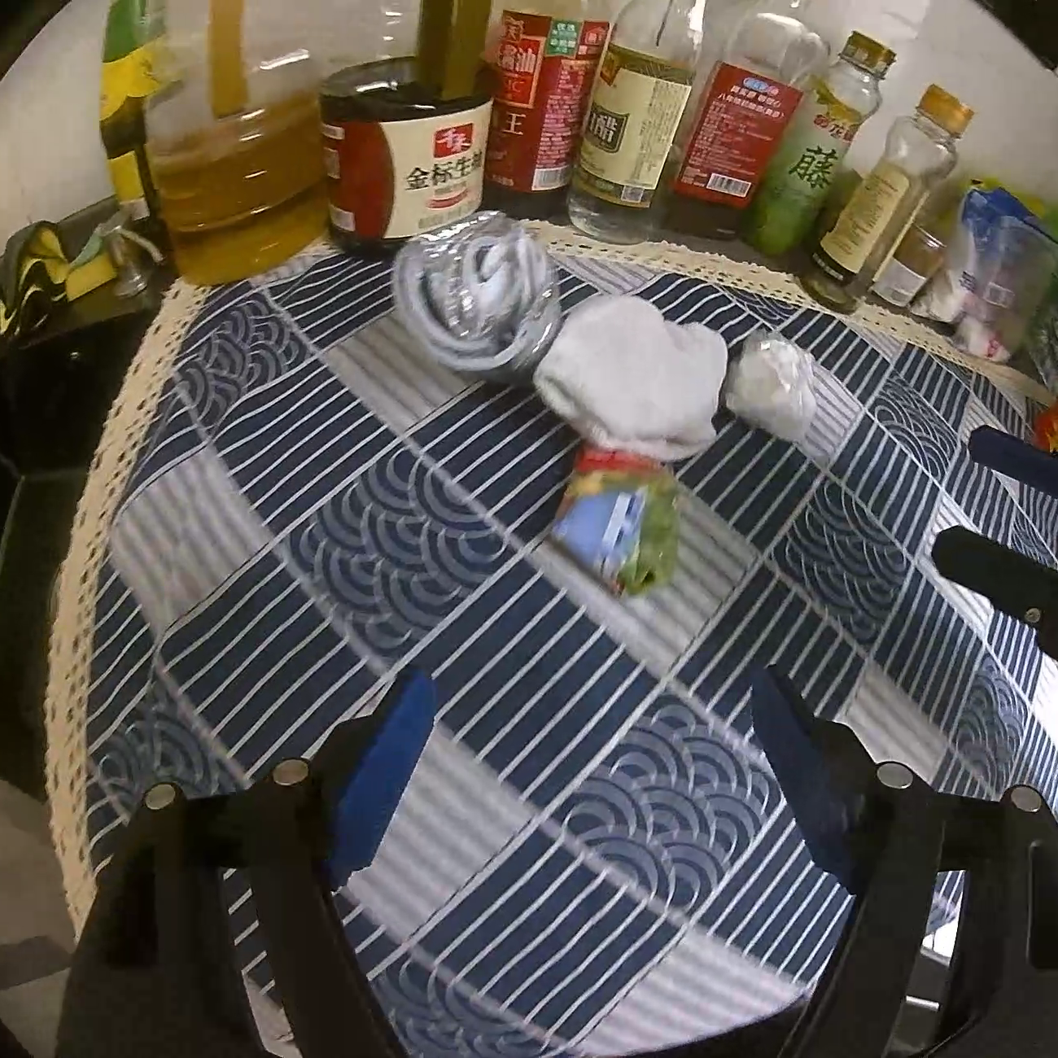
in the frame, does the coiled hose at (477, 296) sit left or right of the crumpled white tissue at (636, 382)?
Left
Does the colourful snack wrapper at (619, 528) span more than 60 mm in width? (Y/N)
N
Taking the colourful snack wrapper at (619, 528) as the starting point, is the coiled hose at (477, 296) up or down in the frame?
Up
